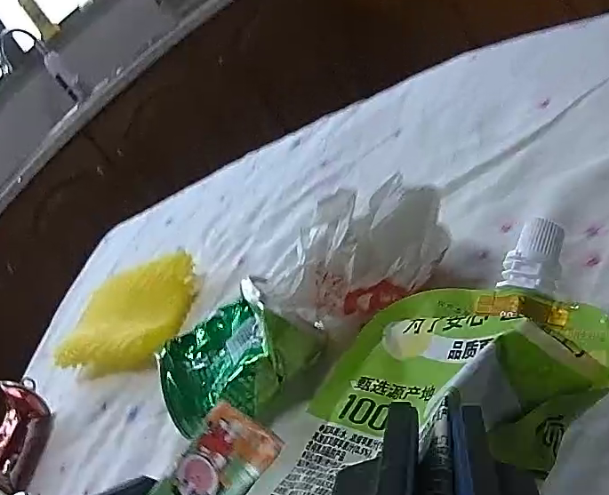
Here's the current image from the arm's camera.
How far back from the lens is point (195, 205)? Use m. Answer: ~0.518 meters
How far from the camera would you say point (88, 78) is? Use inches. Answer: ~62.9 inches
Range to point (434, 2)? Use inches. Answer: ~39.5 inches
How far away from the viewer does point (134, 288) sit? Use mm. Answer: ~406 millimeters
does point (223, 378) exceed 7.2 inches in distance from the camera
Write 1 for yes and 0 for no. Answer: 1
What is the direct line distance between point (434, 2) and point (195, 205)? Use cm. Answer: ~75.2 centimeters
